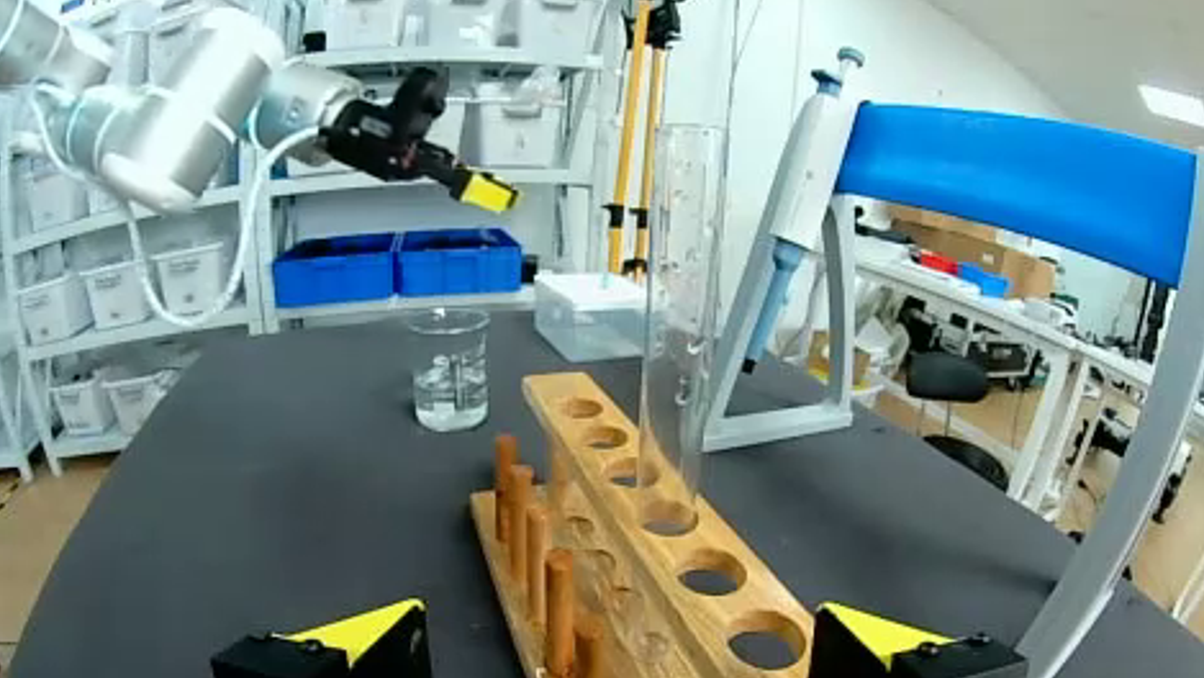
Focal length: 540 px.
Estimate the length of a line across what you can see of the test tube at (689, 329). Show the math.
Real size ≈ 1.9 cm
Endpoints: (649, 327), (715, 331)
Apparent size = sqrt((715 - 649)^2 + (331 - 327)^2) = 66 px
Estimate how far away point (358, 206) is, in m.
1.918
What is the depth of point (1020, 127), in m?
0.190
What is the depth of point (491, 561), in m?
0.258
